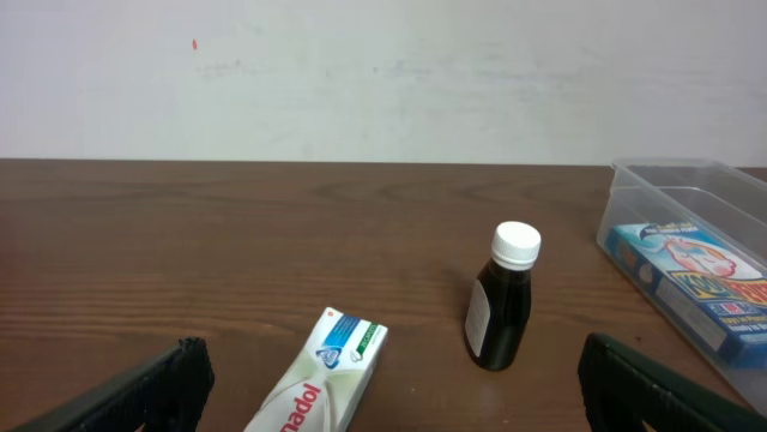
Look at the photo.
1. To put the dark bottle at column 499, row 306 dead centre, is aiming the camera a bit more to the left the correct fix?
no
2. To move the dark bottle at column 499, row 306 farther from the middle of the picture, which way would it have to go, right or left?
right
